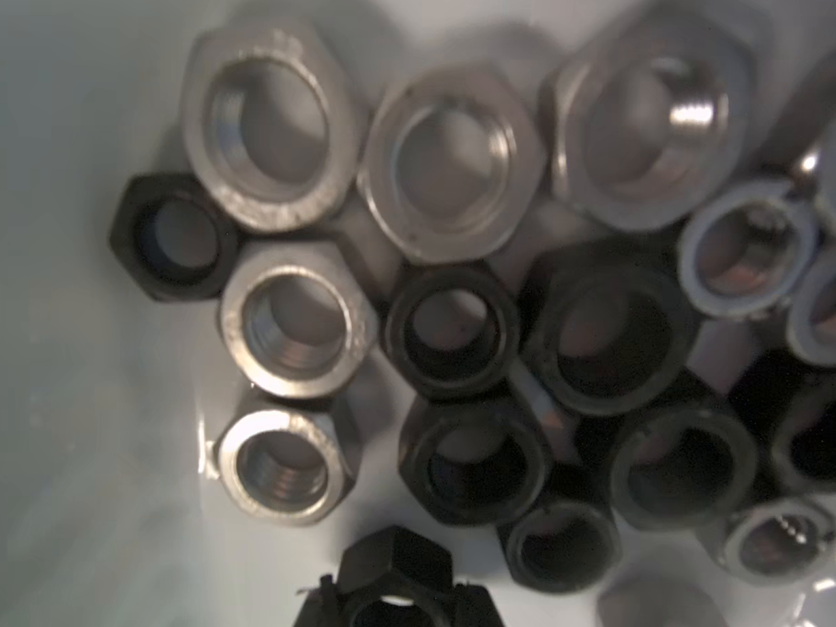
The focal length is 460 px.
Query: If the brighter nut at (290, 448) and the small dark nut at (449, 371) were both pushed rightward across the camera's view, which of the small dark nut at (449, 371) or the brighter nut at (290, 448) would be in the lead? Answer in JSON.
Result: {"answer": "the small dark nut"}
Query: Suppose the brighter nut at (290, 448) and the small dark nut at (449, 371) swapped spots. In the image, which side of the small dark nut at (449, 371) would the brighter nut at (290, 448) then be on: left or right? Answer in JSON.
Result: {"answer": "right"}
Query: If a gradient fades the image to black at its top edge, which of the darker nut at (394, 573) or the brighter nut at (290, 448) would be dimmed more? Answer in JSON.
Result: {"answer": "the brighter nut"}
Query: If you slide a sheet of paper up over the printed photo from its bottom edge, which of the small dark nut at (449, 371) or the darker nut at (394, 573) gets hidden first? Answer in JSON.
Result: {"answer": "the darker nut"}
